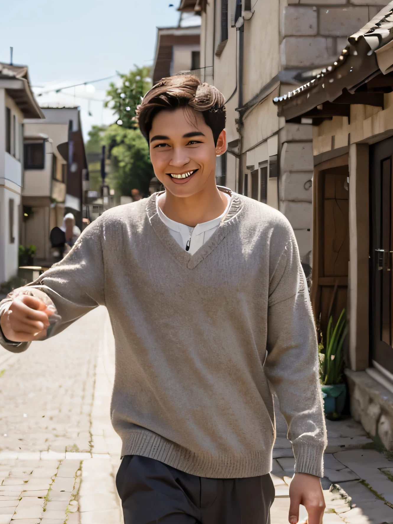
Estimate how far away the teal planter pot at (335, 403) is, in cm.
737.9
